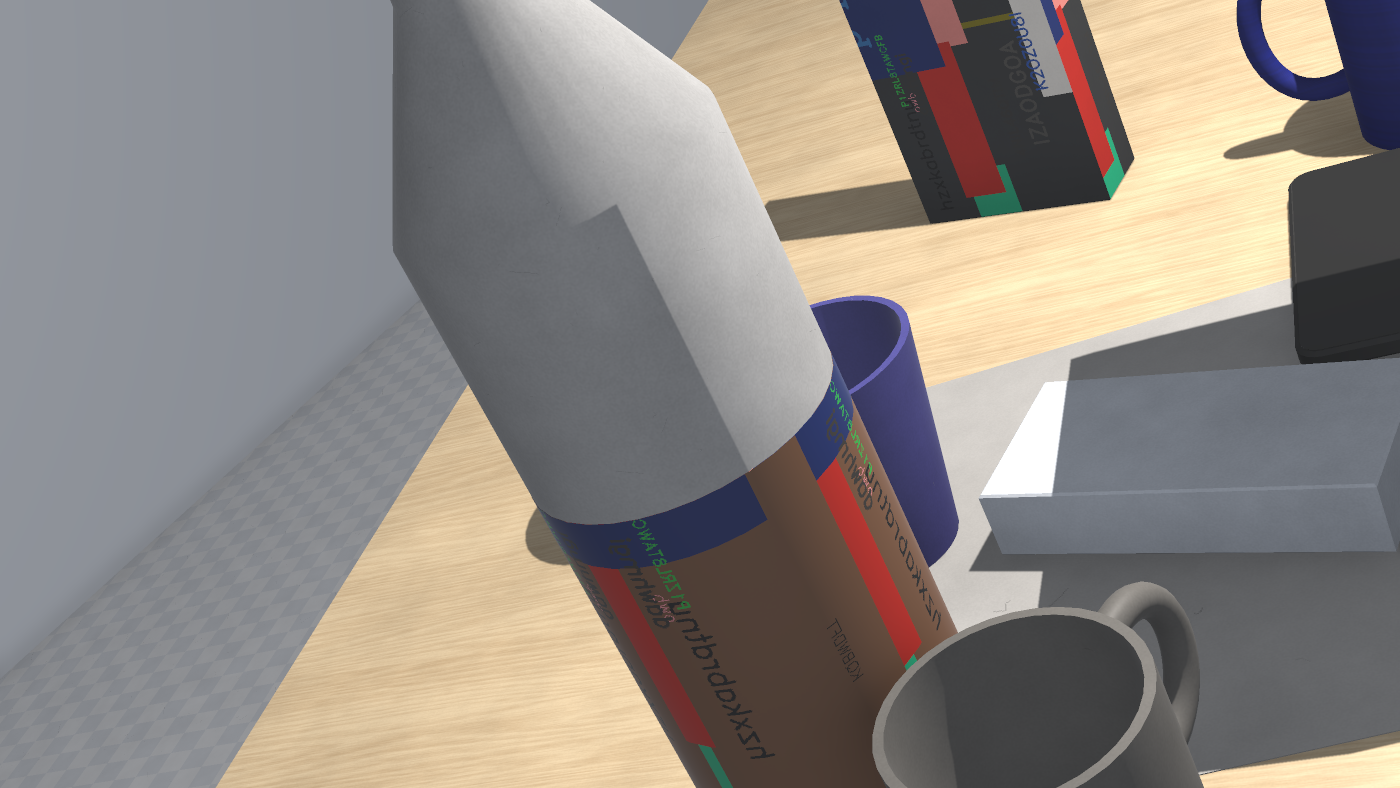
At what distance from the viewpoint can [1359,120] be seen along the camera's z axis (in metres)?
0.785

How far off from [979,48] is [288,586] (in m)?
2.015

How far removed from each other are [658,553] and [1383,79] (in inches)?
17.47

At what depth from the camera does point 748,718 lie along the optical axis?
1.593 feet

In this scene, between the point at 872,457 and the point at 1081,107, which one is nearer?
the point at 872,457

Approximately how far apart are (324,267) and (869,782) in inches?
112.47

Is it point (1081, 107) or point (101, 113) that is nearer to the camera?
point (1081, 107)

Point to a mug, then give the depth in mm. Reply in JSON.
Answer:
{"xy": [1049, 702], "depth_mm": 499}

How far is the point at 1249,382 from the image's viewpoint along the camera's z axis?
626 mm

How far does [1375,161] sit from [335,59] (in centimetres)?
272.0

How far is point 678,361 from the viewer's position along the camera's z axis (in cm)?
43.7

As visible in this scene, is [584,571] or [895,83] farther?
[895,83]

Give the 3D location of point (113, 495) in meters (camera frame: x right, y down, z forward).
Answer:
(-0.933, 0.162, 2.941)

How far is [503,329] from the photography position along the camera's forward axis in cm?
43.3

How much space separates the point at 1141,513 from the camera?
60.6 cm

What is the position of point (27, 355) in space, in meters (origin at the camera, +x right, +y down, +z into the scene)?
(-1.031, -0.059, 2.832)

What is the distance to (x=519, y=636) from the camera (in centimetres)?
73.8

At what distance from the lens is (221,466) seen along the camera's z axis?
3.089 meters
